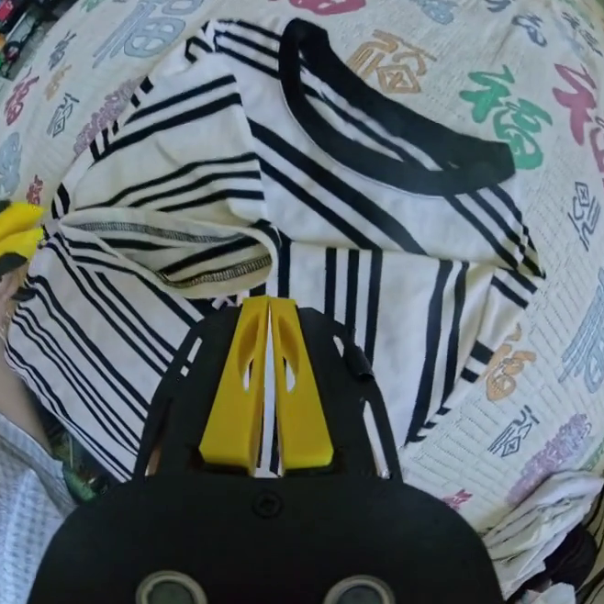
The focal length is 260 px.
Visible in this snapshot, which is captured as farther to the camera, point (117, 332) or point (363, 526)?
point (117, 332)

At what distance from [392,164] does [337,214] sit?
0.053m

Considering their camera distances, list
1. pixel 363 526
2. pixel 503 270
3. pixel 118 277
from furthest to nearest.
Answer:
1. pixel 118 277
2. pixel 503 270
3. pixel 363 526

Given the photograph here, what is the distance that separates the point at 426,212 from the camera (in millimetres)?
169

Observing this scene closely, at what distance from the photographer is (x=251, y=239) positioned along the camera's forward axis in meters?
0.178

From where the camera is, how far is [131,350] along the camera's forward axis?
0.211m

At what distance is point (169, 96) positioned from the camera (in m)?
0.162

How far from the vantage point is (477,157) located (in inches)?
6.00

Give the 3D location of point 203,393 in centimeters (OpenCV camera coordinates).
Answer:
(-2.9, 2.7, 7.0)

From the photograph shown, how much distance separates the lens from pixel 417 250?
174 mm

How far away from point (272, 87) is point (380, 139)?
9.5cm

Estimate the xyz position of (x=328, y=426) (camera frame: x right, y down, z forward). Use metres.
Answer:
(0.008, 0.034, 0.065)

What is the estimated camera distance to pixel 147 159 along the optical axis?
17.5 centimetres

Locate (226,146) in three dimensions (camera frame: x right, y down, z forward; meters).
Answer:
(-0.055, -0.120, 0.171)

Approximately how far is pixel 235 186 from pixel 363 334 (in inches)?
5.71

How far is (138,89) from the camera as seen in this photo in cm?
16.3

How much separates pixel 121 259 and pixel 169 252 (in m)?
0.053

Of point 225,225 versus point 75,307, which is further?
point 75,307

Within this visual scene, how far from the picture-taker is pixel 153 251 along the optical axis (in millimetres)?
188

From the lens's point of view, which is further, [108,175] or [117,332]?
[117,332]

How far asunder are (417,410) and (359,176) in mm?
187

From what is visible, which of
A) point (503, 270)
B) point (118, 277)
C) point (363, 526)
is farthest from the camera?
point (118, 277)
